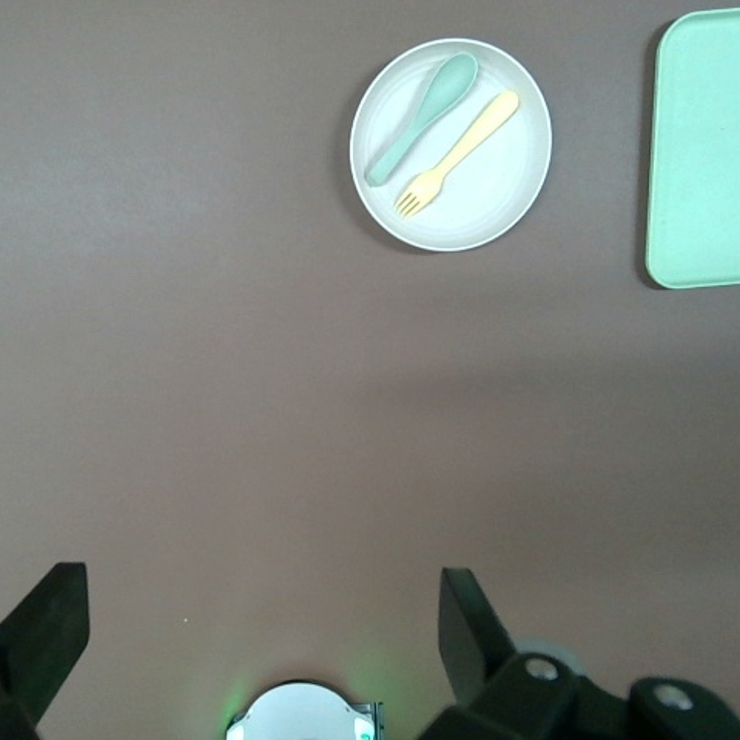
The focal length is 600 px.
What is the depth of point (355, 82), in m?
0.594
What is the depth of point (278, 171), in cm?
61.2
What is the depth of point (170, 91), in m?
0.593
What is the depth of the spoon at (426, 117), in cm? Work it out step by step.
Actual span ≈ 14.6 cm
Edge pixels: (381, 184), (470, 54)
Span in pixels = √((470 - 381)² + (184 - 54)²) = 158 px
Depth = focal length × actual span / span in pixels = 600 × 14.6 / 158 = 55.4 cm
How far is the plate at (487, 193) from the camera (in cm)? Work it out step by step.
Actual span ≈ 20.2 cm
Edge pixels: (450, 39), (450, 250)
Span in pixels = 250 - 39 = 211 px
Depth = focal length × actual span / span in pixels = 600 × 20.2 / 211 = 57.4 cm
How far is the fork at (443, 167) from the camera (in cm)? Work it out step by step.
Actual span ≈ 16.1 cm
Edge pixels: (398, 213), (517, 95)
Span in pixels = √((517 - 398)² + (213 - 95)²) = 168 px
Depth = focal length × actual span / span in pixels = 600 × 16.1 / 168 = 57.5 cm
